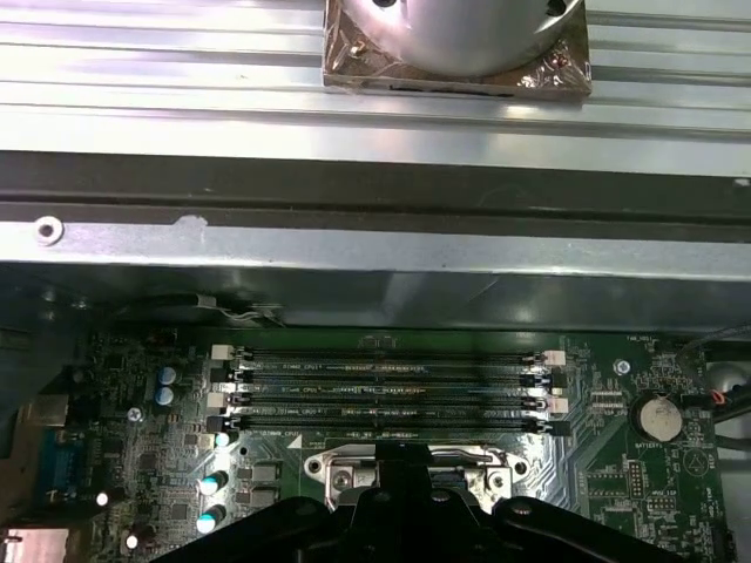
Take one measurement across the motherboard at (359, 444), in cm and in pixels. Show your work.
Actual span ≈ 30.7 cm
Edges: (45, 444), (714, 444)
Span in the image = 714 − 45 = 669 px
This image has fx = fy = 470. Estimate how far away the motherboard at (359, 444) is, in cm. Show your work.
Depth = focal length × actual span / span in the image = 470 × 30.7 / 669 = 21.6 cm
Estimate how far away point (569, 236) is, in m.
0.079
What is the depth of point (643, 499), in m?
0.214
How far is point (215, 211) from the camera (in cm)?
7.7
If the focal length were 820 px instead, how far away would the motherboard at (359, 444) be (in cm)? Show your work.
Depth = focal length × actual span / span in the image = 820 × 30.7 / 669 = 37.6 cm
